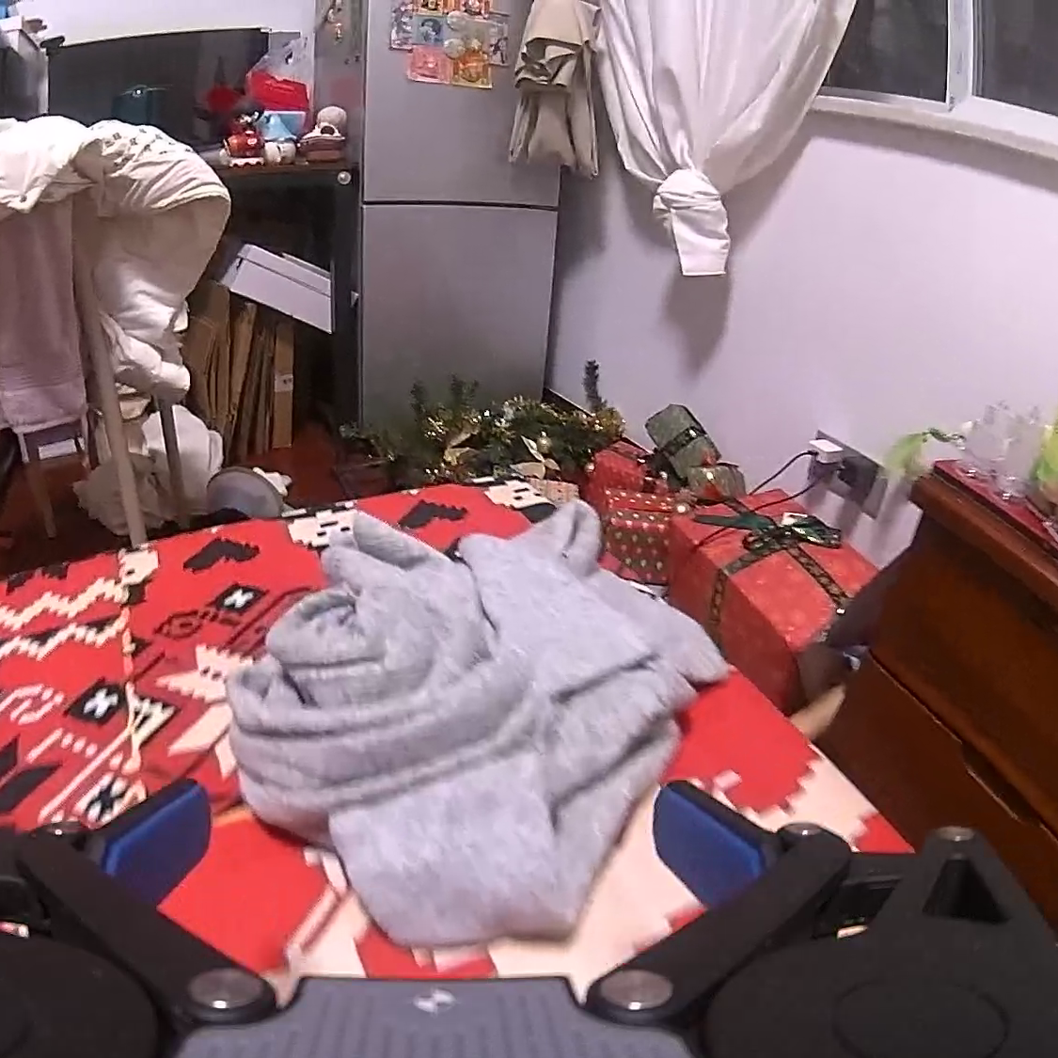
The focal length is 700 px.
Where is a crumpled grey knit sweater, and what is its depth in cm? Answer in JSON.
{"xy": [449, 716], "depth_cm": 21.6}
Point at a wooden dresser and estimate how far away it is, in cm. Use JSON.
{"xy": [1022, 716], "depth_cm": 49.8}
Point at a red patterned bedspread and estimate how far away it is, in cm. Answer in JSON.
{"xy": [157, 602], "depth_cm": 34.8}
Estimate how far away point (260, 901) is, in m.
0.213
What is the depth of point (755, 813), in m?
0.240
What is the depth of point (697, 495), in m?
1.209
